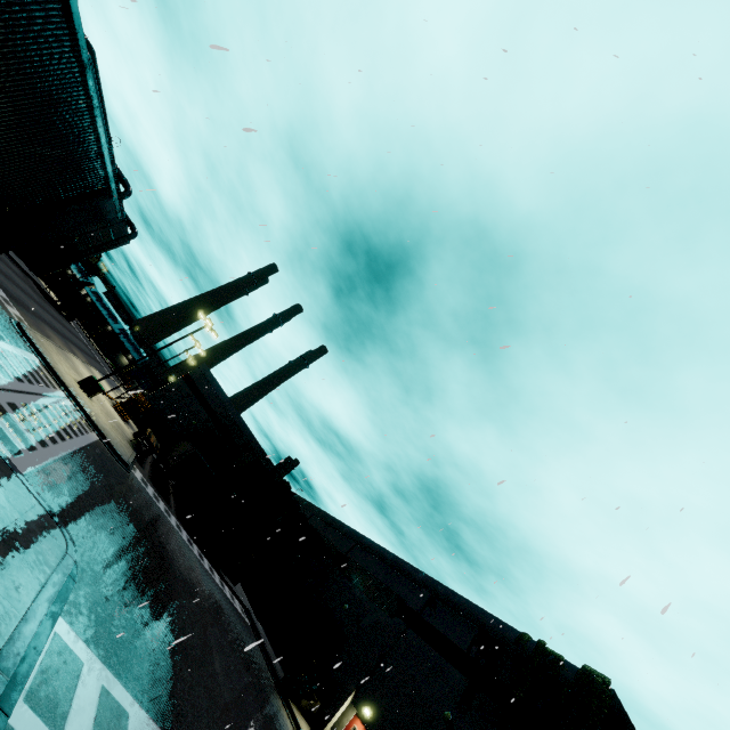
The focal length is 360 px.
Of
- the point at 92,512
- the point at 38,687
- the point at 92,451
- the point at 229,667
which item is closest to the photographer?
the point at 38,687

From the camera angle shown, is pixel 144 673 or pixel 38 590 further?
pixel 144 673

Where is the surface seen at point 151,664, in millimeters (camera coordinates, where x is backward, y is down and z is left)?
(-9336, 7658, 5470)

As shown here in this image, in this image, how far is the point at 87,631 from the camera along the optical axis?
7.74m

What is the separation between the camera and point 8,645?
515 cm

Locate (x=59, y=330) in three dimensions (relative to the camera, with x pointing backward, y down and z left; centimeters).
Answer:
(-4138, -394, 3459)

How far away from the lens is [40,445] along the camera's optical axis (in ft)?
40.5

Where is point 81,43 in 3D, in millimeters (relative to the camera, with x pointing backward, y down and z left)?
(-4469, -3931, 3470)

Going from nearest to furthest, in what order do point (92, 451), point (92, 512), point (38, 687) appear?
point (38, 687), point (92, 512), point (92, 451)

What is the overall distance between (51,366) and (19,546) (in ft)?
62.1

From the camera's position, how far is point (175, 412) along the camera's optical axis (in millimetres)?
47656

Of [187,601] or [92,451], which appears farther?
[92,451]

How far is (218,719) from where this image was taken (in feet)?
35.8

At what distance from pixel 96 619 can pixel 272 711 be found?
13577mm

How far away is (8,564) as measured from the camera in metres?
6.34

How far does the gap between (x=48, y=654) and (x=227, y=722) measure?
810 centimetres

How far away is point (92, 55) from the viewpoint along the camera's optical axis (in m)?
31.0

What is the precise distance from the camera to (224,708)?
38.9 feet

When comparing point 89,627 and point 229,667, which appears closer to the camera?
point 89,627

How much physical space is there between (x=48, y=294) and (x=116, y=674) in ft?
224

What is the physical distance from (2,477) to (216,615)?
15688 millimetres

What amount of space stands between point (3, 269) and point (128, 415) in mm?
16601

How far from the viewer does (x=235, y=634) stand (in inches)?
812
